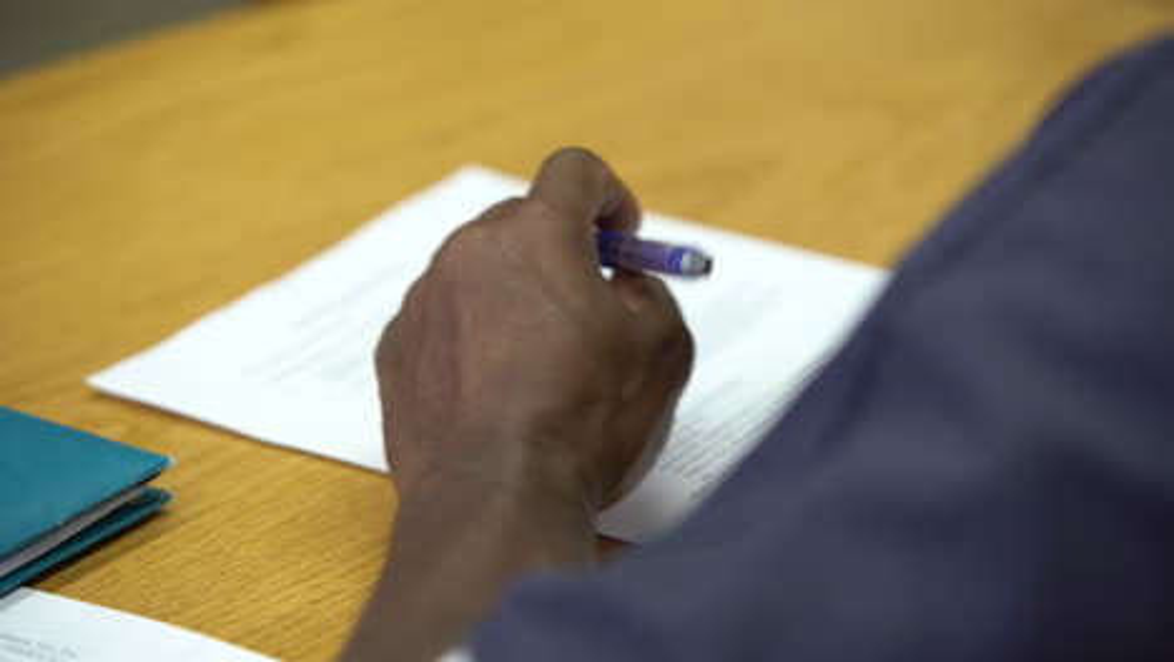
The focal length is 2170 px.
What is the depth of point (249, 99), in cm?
113.5
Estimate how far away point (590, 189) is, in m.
0.760
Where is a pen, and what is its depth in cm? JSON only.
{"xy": [650, 254], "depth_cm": 76.6}
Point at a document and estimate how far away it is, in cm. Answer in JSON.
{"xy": [370, 272], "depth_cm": 92.8}
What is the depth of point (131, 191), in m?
1.021
